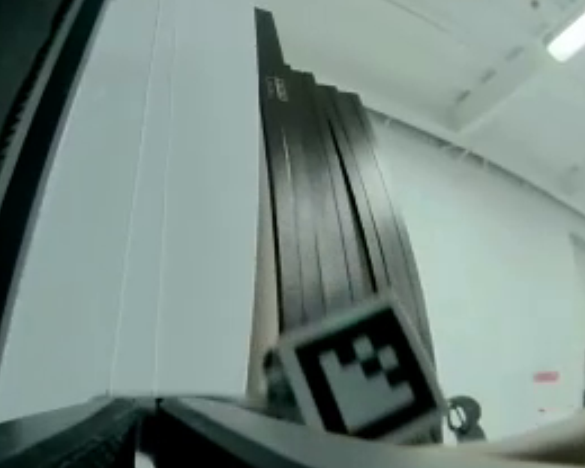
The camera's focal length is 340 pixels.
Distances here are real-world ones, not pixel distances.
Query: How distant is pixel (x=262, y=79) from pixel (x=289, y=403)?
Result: The distance from pixel (x=289, y=403) to pixel (x=262, y=79) is 539 mm.
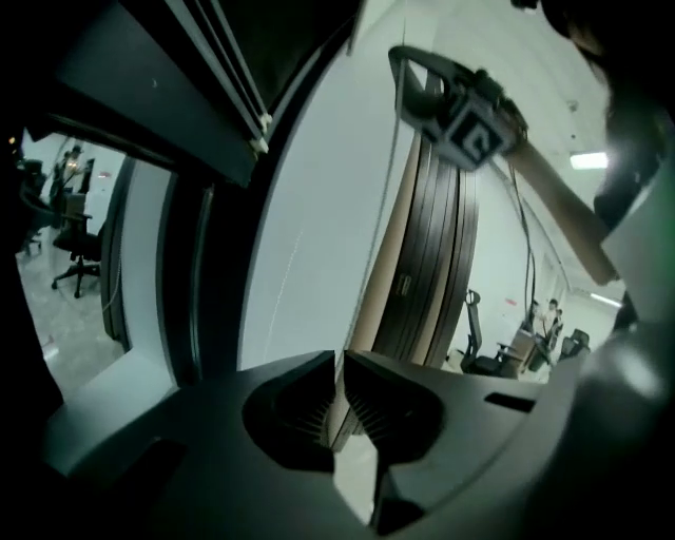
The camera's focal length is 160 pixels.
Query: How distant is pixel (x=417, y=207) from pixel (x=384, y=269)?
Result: The distance from pixel (x=384, y=269) to pixel (x=417, y=207) is 200 mm.
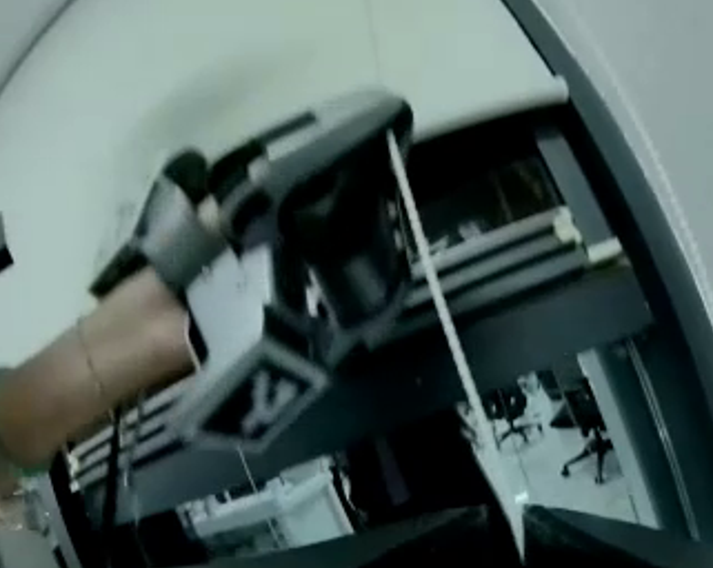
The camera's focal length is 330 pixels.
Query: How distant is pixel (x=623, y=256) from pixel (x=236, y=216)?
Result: The distance from pixel (x=236, y=216) to pixel (x=623, y=256) is 296 mm.
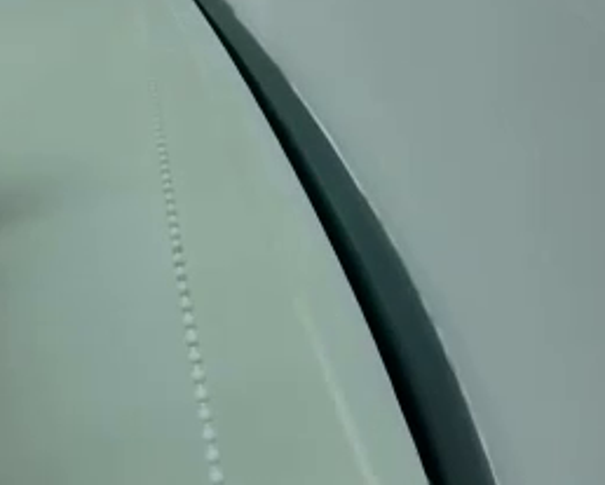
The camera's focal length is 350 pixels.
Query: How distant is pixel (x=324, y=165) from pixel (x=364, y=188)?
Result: The distance from pixel (x=364, y=188) to pixel (x=324, y=165) is 40 mm.
